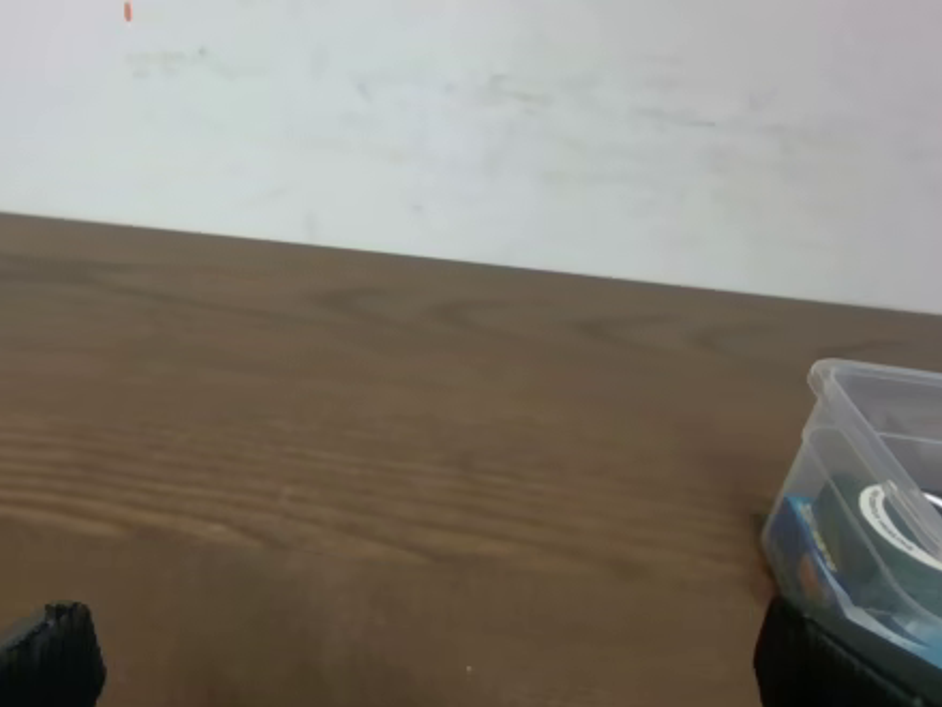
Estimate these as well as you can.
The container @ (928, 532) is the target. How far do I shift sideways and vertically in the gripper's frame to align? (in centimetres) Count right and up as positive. 17.9, -7.8
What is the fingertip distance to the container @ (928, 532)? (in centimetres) 23.0
